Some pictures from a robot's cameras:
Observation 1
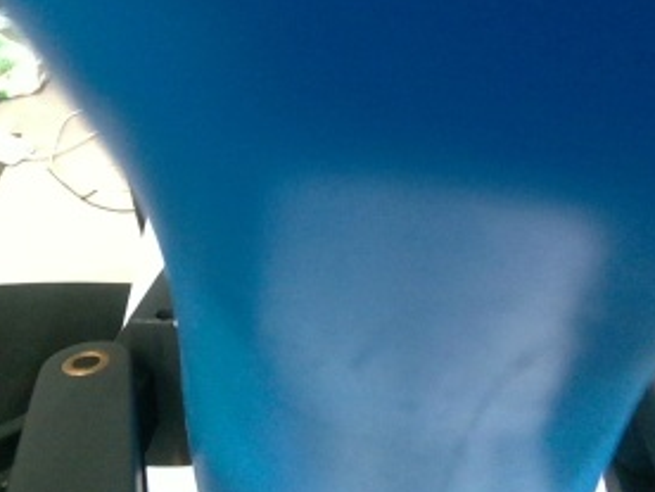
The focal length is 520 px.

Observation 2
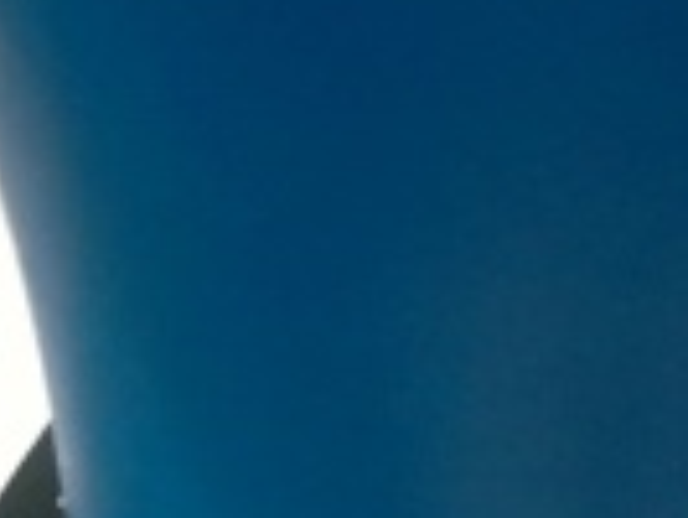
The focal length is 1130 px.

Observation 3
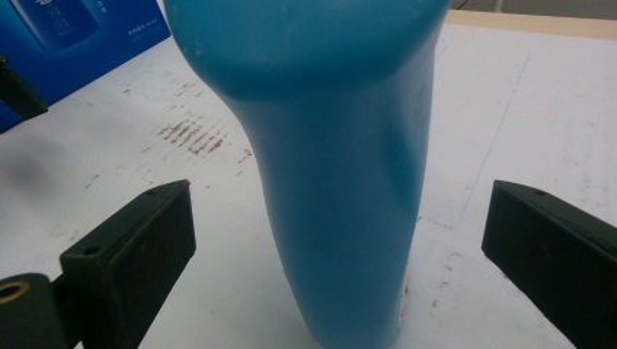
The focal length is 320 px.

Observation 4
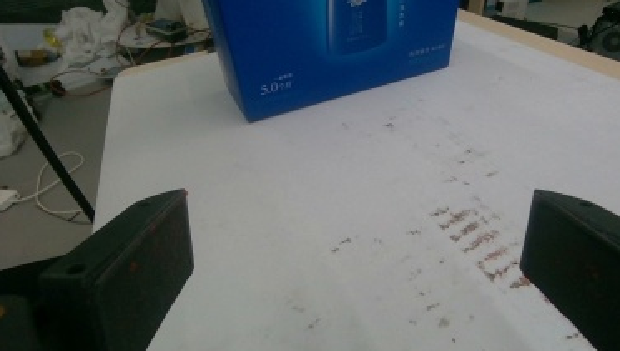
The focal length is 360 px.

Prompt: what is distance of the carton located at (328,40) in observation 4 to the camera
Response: Depth: 0.241 m.

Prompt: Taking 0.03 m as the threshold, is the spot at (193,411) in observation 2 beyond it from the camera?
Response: Yes

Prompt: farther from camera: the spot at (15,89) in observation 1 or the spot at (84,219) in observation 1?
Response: The spot at (15,89) in observation 1 is deeper.

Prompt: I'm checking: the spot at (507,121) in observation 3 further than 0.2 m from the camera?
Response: Yes

